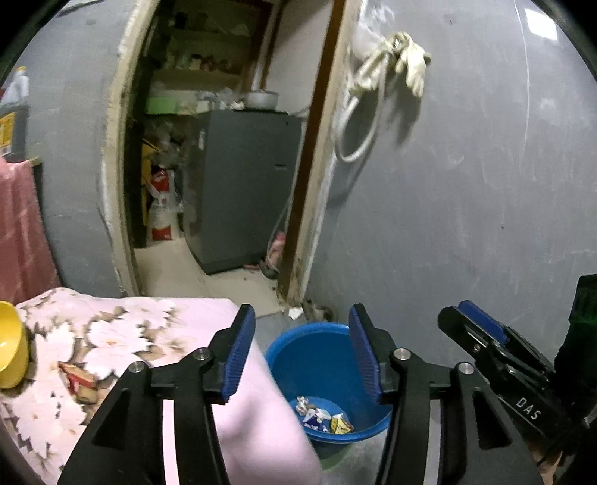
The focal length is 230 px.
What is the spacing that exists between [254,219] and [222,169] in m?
0.328

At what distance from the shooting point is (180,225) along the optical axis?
149.0 centimetres

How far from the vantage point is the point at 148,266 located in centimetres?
115.8

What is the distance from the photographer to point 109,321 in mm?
225

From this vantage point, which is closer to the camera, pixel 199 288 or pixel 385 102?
pixel 385 102

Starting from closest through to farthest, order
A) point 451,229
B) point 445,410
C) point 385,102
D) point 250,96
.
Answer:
point 445,410
point 451,229
point 385,102
point 250,96

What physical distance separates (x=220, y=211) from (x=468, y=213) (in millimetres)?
1024

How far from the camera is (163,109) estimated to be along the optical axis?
3.908 ft

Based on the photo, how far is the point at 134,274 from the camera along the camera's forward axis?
2.089 feet

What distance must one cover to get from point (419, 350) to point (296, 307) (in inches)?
24.50

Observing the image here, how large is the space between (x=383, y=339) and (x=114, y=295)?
31.90 inches

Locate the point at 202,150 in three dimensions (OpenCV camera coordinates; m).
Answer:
(-0.449, -0.460, 0.912)

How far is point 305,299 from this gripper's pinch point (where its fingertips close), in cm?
103.0

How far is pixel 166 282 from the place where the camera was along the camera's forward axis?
1.080 meters

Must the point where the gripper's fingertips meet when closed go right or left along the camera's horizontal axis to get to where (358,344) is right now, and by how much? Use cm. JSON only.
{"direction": "right", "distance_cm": 2.6}

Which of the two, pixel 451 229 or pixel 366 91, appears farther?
pixel 366 91

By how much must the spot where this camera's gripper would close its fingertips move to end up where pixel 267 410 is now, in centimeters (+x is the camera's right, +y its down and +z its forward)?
(-3.5, 14.1, 7.6)

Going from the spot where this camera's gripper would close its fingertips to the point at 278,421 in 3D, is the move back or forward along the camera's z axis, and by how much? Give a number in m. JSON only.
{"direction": "forward", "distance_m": 0.068}

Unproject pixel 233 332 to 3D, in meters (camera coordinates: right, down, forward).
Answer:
(-0.028, 0.035, 0.091)

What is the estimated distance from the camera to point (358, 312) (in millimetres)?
108

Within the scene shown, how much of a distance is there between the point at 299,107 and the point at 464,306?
1.305 m

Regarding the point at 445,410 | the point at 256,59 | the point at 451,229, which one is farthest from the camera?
the point at 256,59

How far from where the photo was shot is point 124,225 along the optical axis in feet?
1.793

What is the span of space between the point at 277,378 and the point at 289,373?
0.209 ft

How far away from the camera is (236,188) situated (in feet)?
3.430

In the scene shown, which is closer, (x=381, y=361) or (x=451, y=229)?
(x=381, y=361)

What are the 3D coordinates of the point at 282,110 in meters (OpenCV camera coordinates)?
(-0.110, -0.899, 1.271)
